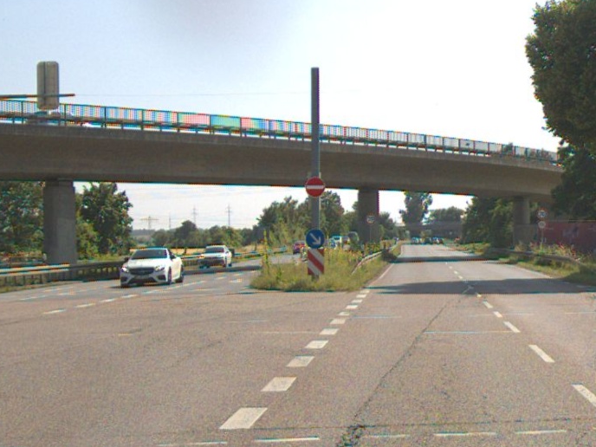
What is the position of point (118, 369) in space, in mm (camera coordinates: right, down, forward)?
(-2123, 1660, 16980)

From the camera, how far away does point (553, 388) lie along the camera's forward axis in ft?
47.4

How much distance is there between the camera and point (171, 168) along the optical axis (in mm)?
77798

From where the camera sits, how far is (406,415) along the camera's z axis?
12.2 meters

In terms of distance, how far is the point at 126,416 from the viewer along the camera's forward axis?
1253 cm

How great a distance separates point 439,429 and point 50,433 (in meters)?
3.10

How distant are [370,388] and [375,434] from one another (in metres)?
3.57

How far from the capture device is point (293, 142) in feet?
264

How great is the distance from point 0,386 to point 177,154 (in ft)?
207

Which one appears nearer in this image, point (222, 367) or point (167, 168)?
point (222, 367)

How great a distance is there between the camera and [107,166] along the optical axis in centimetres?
7410

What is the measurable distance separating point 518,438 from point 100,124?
201 feet

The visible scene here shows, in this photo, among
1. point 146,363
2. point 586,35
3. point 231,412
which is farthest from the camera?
point 586,35

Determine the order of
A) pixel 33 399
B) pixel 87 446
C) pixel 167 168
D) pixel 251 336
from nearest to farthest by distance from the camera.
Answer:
pixel 87 446 < pixel 33 399 < pixel 251 336 < pixel 167 168

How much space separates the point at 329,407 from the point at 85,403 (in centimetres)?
234

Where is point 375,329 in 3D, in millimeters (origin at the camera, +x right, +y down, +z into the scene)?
(1355, 1776, 24610)

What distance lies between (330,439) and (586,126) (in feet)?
141

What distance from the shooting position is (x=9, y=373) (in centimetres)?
1682

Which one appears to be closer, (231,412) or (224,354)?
(231,412)

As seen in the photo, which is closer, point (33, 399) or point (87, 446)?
point (87, 446)

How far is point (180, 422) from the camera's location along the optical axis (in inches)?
472

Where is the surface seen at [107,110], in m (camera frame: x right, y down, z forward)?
(-9.10, -5.22, 69.31)

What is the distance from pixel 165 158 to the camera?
254 feet
